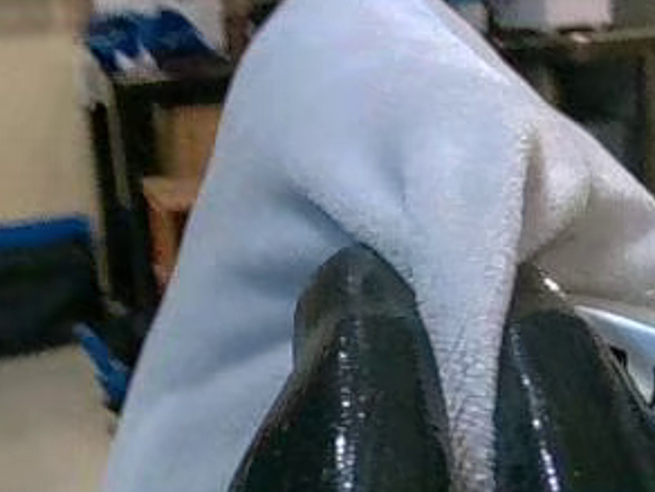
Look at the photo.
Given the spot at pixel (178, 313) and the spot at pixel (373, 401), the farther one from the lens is the spot at pixel (178, 313).
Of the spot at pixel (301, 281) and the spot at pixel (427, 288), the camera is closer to the spot at pixel (427, 288).
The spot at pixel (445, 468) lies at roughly 6.4 cm from the camera.
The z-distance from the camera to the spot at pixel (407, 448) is 6.3 cm.
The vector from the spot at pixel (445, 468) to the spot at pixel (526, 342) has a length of 1.3 cm.
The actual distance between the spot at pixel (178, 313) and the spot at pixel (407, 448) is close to 7.5 cm.
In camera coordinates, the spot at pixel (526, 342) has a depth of 7.1 cm.
